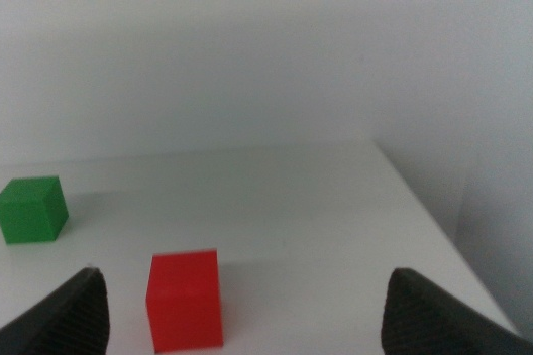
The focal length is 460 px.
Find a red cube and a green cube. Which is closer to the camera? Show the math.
Red cube: pixel (186, 301), depth ~ 30.5 cm
Green cube: pixel (30, 210), depth ~ 45.0 cm
Compare the depths: 30.5 < 45.0
Closer: red cube
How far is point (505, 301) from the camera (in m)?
0.60
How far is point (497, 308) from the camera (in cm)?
35.1
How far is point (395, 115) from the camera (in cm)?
62.7
